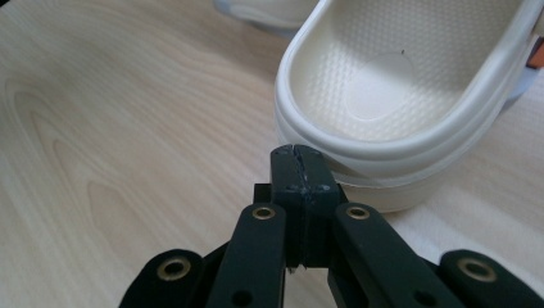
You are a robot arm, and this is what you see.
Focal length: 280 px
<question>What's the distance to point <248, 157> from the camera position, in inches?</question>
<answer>7 in.</answer>
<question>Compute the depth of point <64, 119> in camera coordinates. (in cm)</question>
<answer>22 cm.</answer>
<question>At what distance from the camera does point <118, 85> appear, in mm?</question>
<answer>227 mm.</answer>
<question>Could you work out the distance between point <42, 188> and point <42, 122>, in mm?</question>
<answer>65 mm.</answer>
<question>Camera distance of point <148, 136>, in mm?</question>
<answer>195 mm.</answer>
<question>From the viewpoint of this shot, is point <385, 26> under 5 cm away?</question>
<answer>No.</answer>
